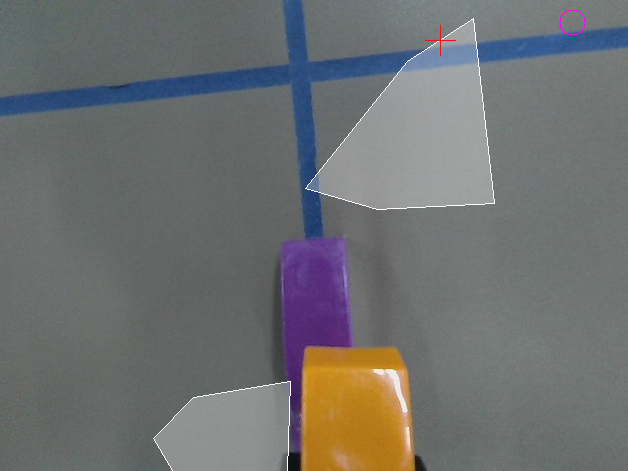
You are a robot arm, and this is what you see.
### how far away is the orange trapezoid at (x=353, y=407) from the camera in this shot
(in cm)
13.7 centimetres.

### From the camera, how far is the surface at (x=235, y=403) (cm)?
24.6 centimetres.

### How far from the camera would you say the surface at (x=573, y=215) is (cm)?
22.8 centimetres.

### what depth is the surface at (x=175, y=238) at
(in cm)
24.3 centimetres.

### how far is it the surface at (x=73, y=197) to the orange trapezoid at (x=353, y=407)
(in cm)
19.4 centimetres.

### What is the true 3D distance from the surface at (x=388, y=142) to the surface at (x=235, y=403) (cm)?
16.1 centimetres.

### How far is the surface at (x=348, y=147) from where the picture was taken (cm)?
23.4 centimetres.

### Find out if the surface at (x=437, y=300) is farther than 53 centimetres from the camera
No.

